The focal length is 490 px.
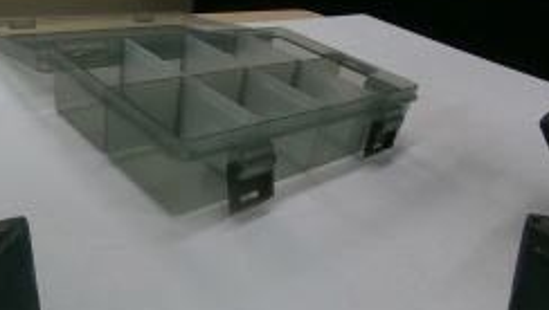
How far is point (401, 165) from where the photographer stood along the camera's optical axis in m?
0.321

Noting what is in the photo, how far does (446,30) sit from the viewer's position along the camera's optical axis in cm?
112.3

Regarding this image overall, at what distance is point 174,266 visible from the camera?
0.192 m

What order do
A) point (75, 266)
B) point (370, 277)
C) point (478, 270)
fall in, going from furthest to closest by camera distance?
point (478, 270), point (370, 277), point (75, 266)

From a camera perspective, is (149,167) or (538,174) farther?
(538,174)

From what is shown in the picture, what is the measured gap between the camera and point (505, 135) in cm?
40.7

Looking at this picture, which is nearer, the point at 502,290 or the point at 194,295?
the point at 194,295

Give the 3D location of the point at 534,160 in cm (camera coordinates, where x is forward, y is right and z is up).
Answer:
(37.3, 18.7, -0.5)

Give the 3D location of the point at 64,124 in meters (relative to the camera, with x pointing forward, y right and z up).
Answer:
(0.273, -0.122, 0.018)

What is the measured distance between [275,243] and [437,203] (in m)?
0.113

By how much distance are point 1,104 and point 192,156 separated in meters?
0.152

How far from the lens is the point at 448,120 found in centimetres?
41.2

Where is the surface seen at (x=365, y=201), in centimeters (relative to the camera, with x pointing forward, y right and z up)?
(27.1, 4.9, -2.6)

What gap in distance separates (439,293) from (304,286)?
2.44 inches

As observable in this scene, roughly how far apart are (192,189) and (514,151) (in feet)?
0.886

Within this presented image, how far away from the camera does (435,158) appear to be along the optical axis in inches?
13.44

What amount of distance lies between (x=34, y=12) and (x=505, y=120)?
149.8cm

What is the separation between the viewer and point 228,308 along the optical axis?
0.179 metres

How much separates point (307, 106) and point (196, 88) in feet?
0.203

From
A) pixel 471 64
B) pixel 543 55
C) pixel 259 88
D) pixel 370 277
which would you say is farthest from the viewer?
pixel 543 55

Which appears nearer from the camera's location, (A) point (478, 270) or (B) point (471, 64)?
(A) point (478, 270)

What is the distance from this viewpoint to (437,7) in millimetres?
1131

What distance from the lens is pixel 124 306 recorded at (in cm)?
16.7
